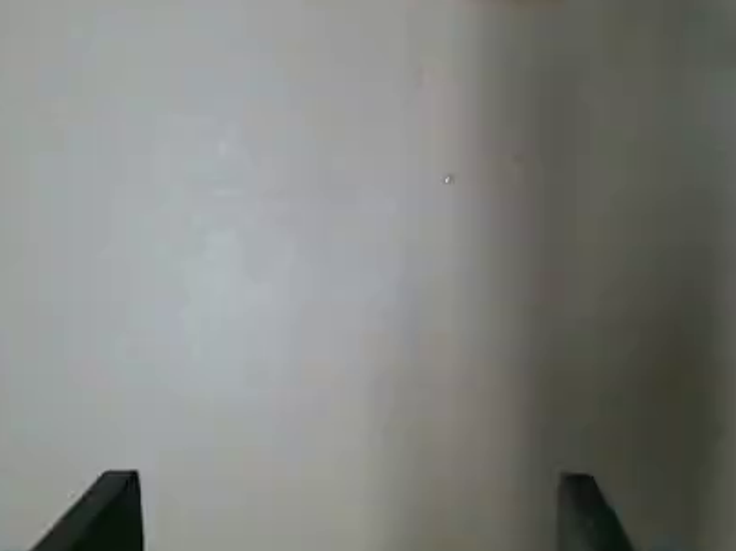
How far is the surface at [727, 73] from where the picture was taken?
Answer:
It's roughly 54.4 centimeters from the lens.
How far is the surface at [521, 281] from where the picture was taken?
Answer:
It's roughly 59.4 centimeters from the lens.
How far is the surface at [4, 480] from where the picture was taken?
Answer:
It's roughly 65.3 centimeters from the lens.
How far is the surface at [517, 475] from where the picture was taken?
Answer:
It's roughly 64.5 centimeters from the lens.
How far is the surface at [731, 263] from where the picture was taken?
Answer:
It's roughly 58.8 centimeters from the lens.
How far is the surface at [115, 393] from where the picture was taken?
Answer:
It's roughly 62.8 centimeters from the lens.
